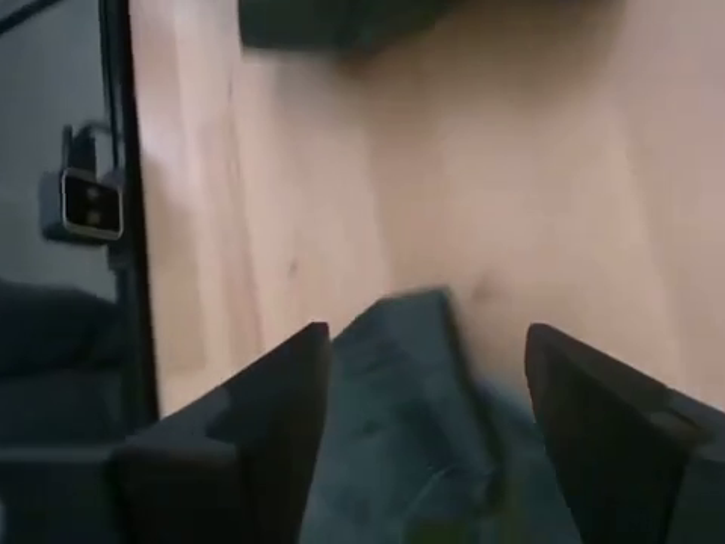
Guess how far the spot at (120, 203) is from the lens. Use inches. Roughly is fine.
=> ~15 in
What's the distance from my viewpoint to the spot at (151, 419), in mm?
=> ~353 mm
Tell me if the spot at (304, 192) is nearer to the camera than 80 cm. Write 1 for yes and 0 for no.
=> 1
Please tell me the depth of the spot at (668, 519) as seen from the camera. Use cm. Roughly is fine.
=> ~6 cm
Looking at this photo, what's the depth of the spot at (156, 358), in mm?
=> ~361 mm
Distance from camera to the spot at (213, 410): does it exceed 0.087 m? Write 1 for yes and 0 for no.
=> 0
